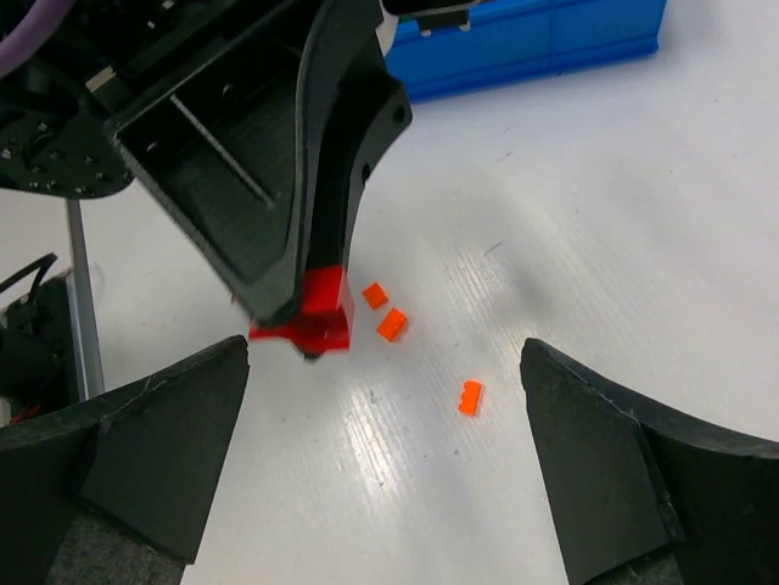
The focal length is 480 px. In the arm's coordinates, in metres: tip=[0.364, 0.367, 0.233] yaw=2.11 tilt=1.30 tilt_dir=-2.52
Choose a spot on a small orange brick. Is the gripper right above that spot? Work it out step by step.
Small orange brick: pixel (396, 322)
Going straight down, the gripper lands at: (479, 433)
Gap right in the image ≈ -0.057 m
Gap up in the image ≈ 0.083 m
Image right, in the arm's axes = (cos(yaw), sin(yaw)) = (cos(2.11), sin(2.11)) = (-0.513, 0.858)
Image up, in the arm's axes = (-sin(yaw), cos(yaw)) = (-0.858, -0.513)
Move = gap right * image right + gap up * image up = -0.057 * (-0.513, 0.858) + 0.083 * (-0.858, -0.513) = (-0.042, -0.091) m
New position = tip + move = (0.364, 0.367) + (-0.042, -0.091) = (0.322, 0.276) m
Length of the move = sqrt((-0.042)^2 + (-0.091)^2) = 0.100 m
Lined up (within 0.02 m)? 0.100 >= 0.02, so no
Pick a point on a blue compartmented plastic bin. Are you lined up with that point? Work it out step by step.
Blue compartmented plastic bin: pixel (517, 39)
Going straight down, the gripper lands at: (479, 433)
Gap right in the image ≈ 0.060 m
Gap up in the image ≈ 0.304 m
Image right, in the arm's axes = (cos(yaw), sin(yaw)) = (cos(2.11), sin(2.11)) = (-0.513, 0.858)
Image up, in the arm's axes = (-sin(yaw), cos(yaw)) = (-0.858, -0.513)
Move = gap right * image right + gap up * image up = 0.060 * (-0.513, 0.858) + 0.304 * (-0.858, -0.513) = (-0.292, -0.104) m
New position = tip + move = (0.364, 0.367) + (-0.292, -0.104) = (0.072, 0.263) m
Length of the move = sqrt((-0.292)^2 + (-0.104)^2) = 0.310 m
Lined up (within 0.02 m)? 0.310 >= 0.02, so no
